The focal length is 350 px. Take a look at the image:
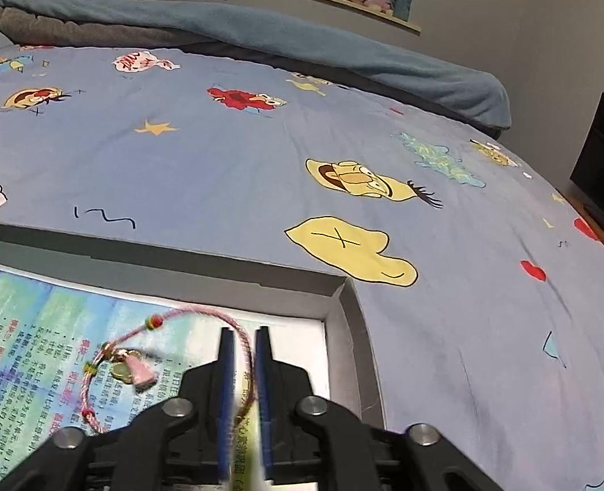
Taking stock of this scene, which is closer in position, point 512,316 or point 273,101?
point 512,316

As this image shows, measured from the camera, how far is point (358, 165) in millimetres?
410

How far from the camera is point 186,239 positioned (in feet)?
0.741

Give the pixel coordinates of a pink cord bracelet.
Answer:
(130,336)

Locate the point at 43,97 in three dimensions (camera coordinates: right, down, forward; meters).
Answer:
(-0.378, -0.232, 0.389)

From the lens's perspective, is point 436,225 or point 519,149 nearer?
point 436,225

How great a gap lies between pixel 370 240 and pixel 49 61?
2.498 ft

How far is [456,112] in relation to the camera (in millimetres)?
916

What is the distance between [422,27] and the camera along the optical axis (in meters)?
1.766

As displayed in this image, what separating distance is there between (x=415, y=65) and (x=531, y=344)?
89.4 cm

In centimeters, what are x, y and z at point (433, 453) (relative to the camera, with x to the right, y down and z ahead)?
(3.0, 4.3, 6.2)

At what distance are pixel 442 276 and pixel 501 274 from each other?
0.286 ft

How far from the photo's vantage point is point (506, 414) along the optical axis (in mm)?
170

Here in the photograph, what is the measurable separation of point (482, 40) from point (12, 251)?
2485 mm

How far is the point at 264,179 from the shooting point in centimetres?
32.2

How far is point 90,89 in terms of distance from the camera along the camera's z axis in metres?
0.443

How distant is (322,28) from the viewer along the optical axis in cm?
87.2

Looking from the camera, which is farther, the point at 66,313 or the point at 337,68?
the point at 337,68
